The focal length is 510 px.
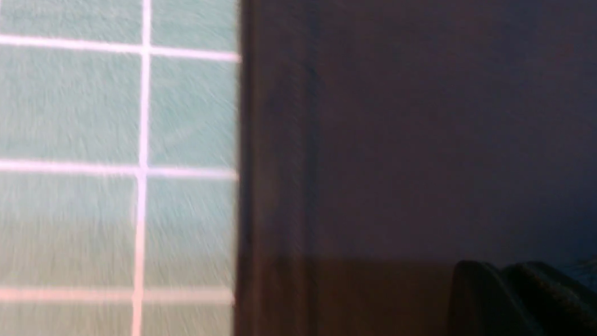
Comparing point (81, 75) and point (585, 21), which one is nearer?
point (81, 75)

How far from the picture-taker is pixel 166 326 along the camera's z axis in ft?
0.545

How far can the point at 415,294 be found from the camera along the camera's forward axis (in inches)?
7.02

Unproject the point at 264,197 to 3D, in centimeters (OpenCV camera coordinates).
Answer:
(-1.1, 1.0, 17.3)

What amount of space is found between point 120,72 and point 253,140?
0.159 ft

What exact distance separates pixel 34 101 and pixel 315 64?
92 millimetres

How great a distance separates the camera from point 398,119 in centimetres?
18.1

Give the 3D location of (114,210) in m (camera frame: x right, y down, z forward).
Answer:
(-0.059, 0.014, 0.166)

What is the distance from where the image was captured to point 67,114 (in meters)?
0.166

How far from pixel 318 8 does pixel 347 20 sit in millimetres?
11

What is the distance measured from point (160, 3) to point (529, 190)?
145 mm

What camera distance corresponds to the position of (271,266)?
17.2 centimetres

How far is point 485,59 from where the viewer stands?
18.6 centimetres

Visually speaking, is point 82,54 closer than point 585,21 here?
Yes

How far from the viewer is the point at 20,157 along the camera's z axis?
0.535 ft

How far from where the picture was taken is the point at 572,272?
0.605 feet

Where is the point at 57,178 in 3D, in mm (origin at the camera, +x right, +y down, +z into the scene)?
(-76, 3, 164)

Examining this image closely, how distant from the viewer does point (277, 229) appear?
0.566 feet

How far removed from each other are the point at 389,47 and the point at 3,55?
0.416ft

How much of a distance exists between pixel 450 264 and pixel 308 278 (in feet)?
0.165
